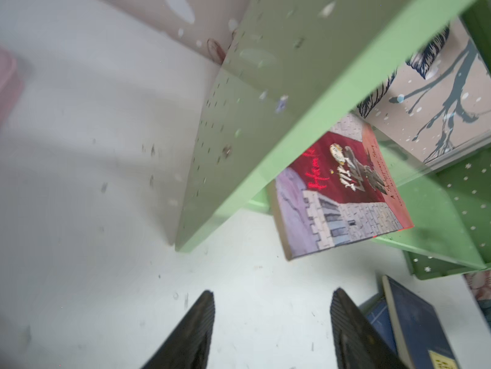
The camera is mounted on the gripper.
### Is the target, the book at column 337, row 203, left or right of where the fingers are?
Right

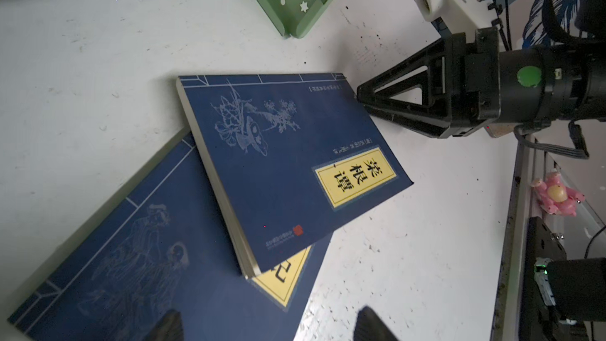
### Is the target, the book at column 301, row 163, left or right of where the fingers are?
Right

